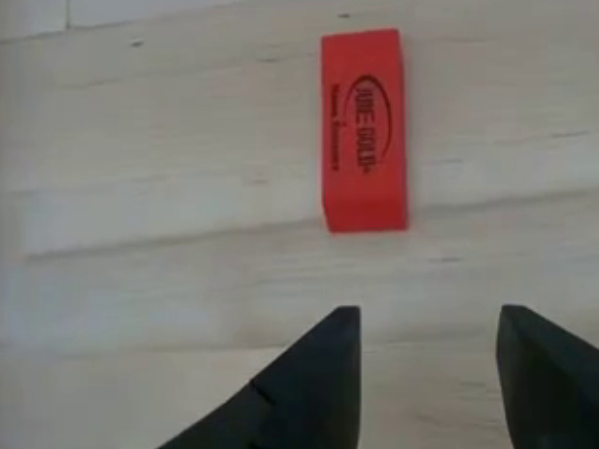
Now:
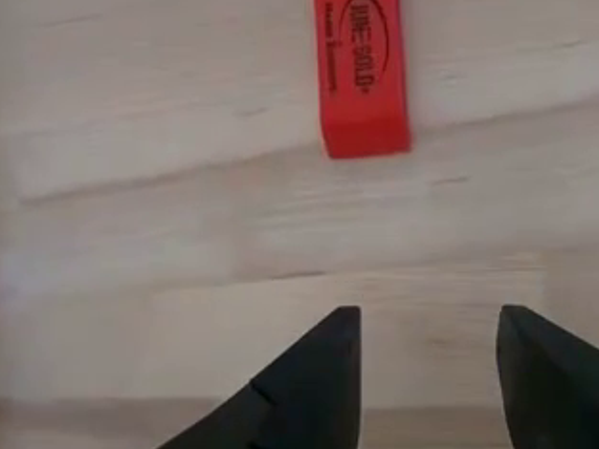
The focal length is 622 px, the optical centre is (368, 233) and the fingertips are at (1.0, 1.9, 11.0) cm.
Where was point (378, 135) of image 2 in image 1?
[378, 213]
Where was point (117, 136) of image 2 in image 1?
[123, 199]
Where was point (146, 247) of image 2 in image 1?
[145, 308]
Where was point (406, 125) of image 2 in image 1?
[405, 204]
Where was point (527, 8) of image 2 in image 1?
[523, 100]
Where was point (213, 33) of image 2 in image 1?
[223, 105]
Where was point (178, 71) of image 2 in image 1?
[187, 140]
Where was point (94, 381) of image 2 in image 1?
[85, 438]
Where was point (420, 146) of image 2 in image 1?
[417, 225]
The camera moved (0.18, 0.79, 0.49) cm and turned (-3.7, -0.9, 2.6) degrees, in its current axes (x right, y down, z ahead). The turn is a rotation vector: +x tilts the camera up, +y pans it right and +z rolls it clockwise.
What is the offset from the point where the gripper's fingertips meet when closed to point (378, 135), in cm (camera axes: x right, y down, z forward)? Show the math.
In image 1: (378, 213)
Lens distortion: small
Without the rotation = (378, 213) rotated by (3.7, 0.9, -2.6) degrees = (386, 172)
Parallax in y = 172 - 135 = 37 px
Pixels from centre = 172 - 233 = -61 px
Depth = (focal length · move down - pixels from centre · move ahead) / parallax = (622 · 0.79 - (-61) · 0.49) / 37 = (491.38 - (-29.89)) / 37 = 521.27 / 37 = 14.1 cm
Right of the camera = (x - centre x) · depth / focal length = (378 - 368) · 14.1 / 622 = 0.2 cm
Down from the camera = (y - centre y) · depth / focal length = (135 - 233) · 14.1 / 622 = -2.2 cm
From the fingertips = (right, down, depth) - fingertips = (0.2, -2.2, 14.1) - (1.0, 1.9, 11.0) = (-0.8, -4.1, 3.1) cm
Between the fingers? no
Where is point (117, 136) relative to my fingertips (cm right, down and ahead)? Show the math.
In image 1: (123, 199)
Lens distortion: small
Without the rotation = (123, 199) rotated by (3.7, 0.9, -2.6) degrees = (131, 170)
Parallax in y = 170 - 136 = 34 px
Pixels from centre = 170 - 233 = -63 px
Depth = (focal length · move down - pixels from centre · move ahead) / parallax = (622 · 0.79 - (-63) · 0.49) / 34 = (491.38 - (-30.87)) / 34 = 522.25 / 34 = 15.4 cm
Right of the camera = (x - centre x) · depth / focal length = (117 - 368) · 15.4 / 622 = -6.2 cm
Down from the camera = (y - centre y) · depth / focal length = (136 - 233) · 15.4 / 622 = -2.4 cm
From the fingertips = (right, down, depth) - fingertips = (-6.2, -2.4, 15.4) - (1.0, 1.9, 11.0) = (-7.2, -4.3, 4.4) cm
Between the fingers? no
